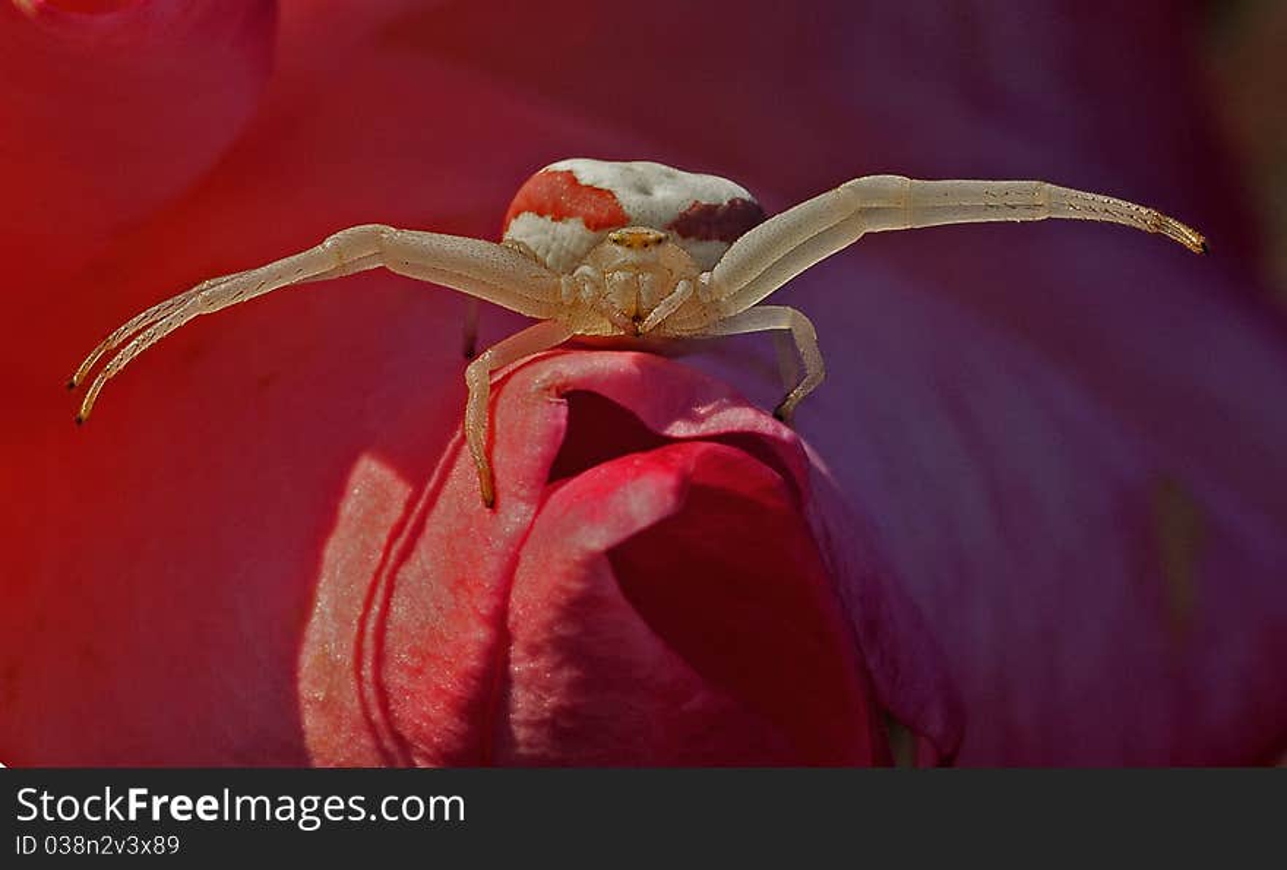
[request] I'm curious how long the crab spider seen at (631, 265) is.
(A) 1.6 in (B) 1.0 in
[reply] B
